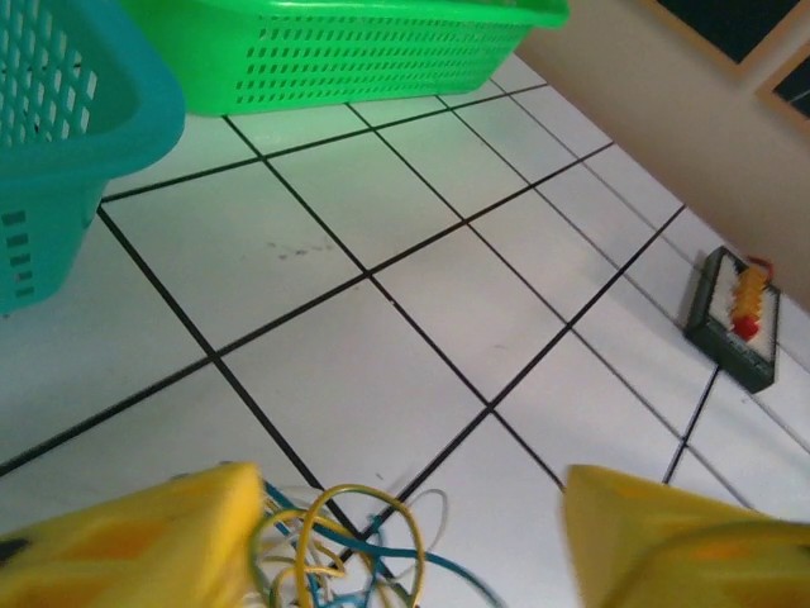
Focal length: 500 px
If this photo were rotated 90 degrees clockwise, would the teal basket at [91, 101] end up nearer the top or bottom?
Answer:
Top
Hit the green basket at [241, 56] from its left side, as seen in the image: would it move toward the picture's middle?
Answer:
Yes
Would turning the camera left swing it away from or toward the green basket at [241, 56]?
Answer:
Toward
